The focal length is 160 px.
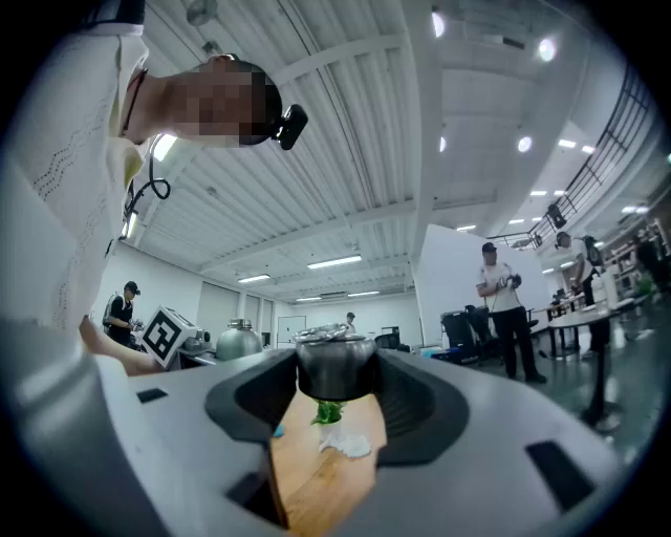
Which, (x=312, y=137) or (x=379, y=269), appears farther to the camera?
(x=379, y=269)

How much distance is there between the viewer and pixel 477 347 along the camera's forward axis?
86.29 inches

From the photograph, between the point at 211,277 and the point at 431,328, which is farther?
the point at 211,277

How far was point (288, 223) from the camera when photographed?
99.47 inches

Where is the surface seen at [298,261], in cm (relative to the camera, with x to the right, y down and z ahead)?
(-93.1, -18.6, 375.5)

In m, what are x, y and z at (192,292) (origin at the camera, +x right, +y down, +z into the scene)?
(-3.871, 0.608, 3.369)

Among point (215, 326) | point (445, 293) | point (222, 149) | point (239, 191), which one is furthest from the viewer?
point (215, 326)

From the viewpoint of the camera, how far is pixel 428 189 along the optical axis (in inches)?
66.28

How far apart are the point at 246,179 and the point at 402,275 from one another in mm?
4837

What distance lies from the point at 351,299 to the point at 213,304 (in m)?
4.49

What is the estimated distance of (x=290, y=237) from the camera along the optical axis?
271.1 cm

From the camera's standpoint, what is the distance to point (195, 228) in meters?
2.31

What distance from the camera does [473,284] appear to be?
2828mm

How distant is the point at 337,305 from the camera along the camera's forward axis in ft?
18.74

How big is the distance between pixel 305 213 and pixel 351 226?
2.395 ft

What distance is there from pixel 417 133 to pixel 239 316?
18.678 ft

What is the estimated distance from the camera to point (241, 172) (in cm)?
154.6
